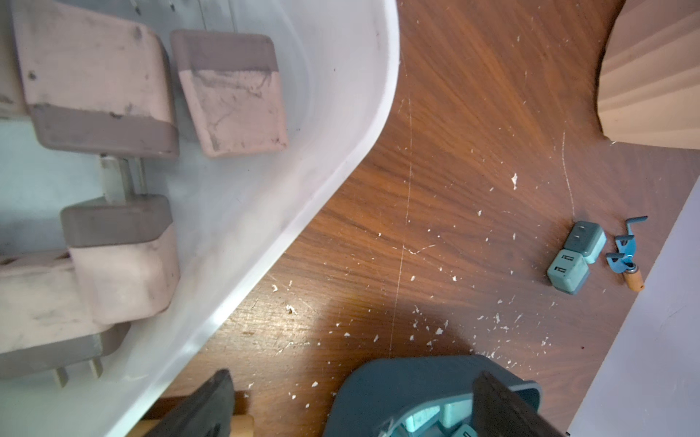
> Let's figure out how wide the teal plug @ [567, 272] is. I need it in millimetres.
roughly 50 mm
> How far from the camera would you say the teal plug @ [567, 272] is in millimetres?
Depth: 313 mm.
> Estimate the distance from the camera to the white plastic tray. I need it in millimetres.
127 mm from the camera.
